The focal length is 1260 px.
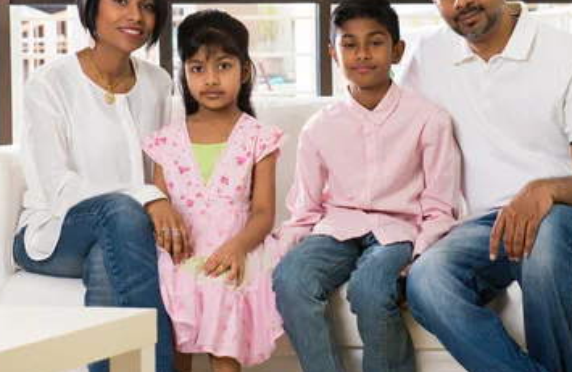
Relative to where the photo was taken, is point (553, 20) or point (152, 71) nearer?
point (152, 71)

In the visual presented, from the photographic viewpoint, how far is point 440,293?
7.35 feet

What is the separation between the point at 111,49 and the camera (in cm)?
263

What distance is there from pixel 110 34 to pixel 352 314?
2.51 feet

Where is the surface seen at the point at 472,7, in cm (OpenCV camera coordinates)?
(37, -35, 246)

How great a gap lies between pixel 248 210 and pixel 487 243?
49cm

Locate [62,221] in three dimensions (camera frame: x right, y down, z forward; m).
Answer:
(-0.43, 0.07, 2.47)

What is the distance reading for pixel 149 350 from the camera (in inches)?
64.8

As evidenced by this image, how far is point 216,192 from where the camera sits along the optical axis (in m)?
2.50

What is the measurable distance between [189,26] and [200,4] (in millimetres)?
1185

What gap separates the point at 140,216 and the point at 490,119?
72 centimetres

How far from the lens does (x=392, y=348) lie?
232 centimetres

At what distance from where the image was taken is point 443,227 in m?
2.46

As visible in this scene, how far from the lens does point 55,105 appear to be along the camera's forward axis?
8.40 ft

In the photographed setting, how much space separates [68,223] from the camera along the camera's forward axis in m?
2.45

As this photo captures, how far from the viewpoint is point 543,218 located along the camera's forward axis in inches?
90.0

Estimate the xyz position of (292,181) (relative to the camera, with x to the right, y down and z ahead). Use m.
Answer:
(0.01, -0.01, 2.83)

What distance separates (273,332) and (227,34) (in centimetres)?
61

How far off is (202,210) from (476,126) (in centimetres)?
57

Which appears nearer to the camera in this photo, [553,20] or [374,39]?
[374,39]

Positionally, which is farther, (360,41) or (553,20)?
(553,20)
